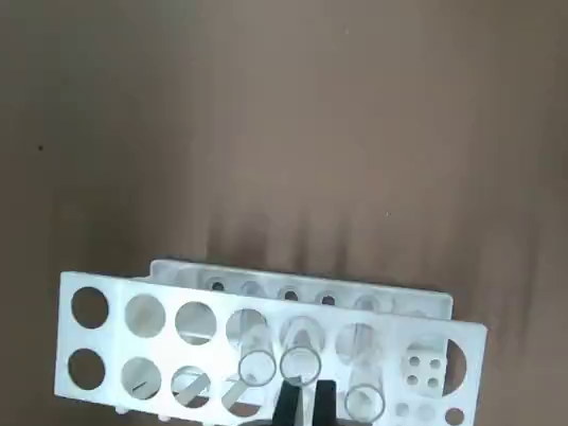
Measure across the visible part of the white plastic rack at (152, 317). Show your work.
Physical size ≈ 21.8 cm
Edge pixels: (58, 326), (479, 379)
Size in the image = √((479 − 58)² + (379 − 326)²) = 424 px
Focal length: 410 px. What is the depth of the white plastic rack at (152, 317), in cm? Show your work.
Depth = focal length × physical size / size in the image = 410 × 21.8 / 424 = 21.1 cm
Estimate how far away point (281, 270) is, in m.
0.30
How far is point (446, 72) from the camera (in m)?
0.28
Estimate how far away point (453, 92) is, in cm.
27.8
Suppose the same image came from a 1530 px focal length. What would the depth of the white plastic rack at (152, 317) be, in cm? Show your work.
Depth = focal length × physical size / size in the image = 1530 × 21.8 / 424 = 78.7 cm
